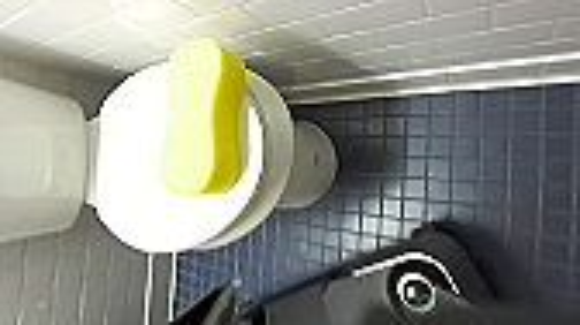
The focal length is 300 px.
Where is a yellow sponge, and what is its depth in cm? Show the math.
Position in the image: (205, 77)
Opposite edges: (200, 196), (207, 40)
Size in pixels = sqrt((207 - 200)**2 + (196 - 40)**2) = 156 px
True size ~ 22.6 cm
Depth = focal length * true size / size in pixels = 300 * 22.6 / 156 = 43.5 cm
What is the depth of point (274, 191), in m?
0.494
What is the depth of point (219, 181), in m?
0.432
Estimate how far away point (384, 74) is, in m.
0.693
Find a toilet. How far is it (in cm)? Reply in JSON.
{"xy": [77, 160], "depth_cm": 69.9}
